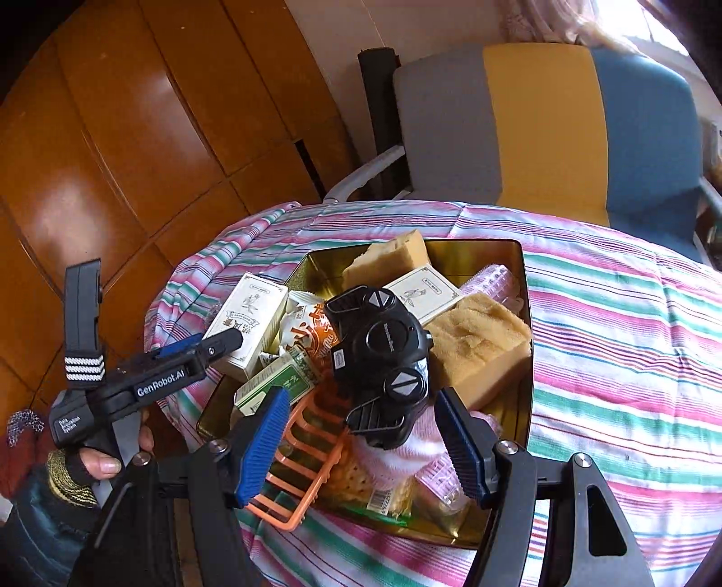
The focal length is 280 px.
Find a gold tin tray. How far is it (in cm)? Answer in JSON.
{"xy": [462, 258], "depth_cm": 28.4}
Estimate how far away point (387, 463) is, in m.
0.137
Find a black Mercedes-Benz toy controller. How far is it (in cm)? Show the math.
Pixel: (379, 359)
Edge pixels: (333, 372), (427, 360)
Size in pixels = √((427 − 333)² + (372 − 360)²) = 95 px
Physical size ≈ 5.4 cm
Depth = focal length × physical size ÷ size in pixels = 280 × 5.4 ÷ 95 = 15.9 cm
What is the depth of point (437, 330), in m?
0.169
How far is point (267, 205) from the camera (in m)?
1.071
